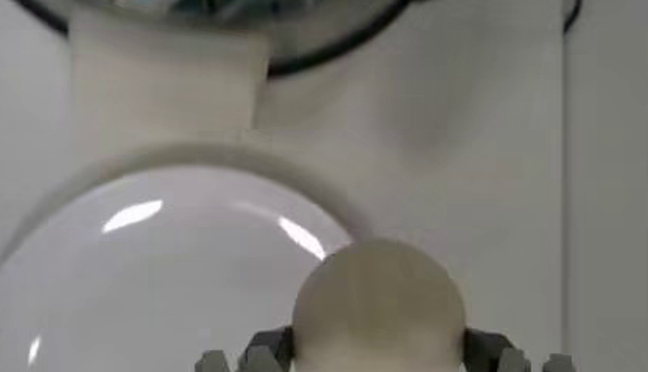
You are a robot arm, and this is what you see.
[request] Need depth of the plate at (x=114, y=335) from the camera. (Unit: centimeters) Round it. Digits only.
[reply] 39
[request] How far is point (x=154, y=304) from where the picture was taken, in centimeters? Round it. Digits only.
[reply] 40
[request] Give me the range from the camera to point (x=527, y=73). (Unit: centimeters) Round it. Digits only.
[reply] 48
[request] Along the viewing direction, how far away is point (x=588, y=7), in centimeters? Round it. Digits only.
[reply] 50
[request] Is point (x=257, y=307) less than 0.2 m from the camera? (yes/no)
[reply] no
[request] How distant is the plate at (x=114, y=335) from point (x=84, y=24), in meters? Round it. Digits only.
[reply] 0.26
